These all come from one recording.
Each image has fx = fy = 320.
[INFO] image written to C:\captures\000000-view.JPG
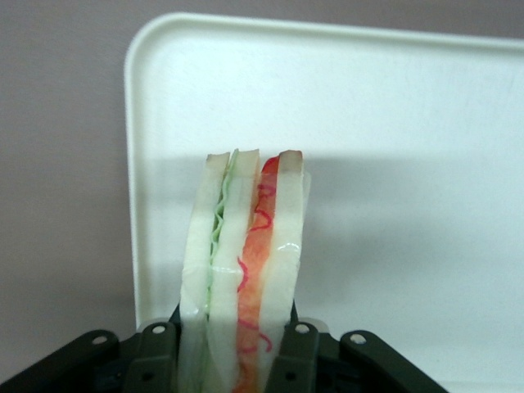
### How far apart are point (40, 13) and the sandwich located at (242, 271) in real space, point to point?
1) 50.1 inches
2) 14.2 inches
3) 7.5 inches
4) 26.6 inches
3)

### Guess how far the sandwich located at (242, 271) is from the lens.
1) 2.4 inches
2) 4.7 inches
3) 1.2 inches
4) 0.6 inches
2)

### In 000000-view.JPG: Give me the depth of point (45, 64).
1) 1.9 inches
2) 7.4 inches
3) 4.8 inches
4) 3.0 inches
2)

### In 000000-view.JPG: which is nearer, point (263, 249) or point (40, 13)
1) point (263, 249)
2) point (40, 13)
1)

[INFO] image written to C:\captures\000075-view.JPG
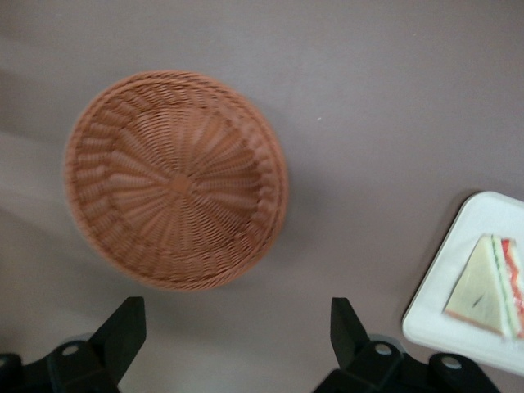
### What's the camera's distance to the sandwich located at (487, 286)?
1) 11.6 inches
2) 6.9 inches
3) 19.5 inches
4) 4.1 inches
3)

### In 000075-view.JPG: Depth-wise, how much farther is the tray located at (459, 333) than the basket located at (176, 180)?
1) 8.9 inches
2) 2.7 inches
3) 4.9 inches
2)

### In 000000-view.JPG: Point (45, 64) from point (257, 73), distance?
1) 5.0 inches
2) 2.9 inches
1)

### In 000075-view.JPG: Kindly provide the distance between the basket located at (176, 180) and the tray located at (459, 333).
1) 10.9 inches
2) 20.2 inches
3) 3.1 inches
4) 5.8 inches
2)

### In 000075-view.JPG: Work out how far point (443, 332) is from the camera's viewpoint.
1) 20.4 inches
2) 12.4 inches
1)

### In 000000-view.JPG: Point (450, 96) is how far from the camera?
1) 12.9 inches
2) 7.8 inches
2)

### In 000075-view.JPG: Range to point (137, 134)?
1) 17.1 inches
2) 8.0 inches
1)

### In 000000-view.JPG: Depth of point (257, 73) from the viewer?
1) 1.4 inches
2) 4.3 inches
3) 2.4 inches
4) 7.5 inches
4)

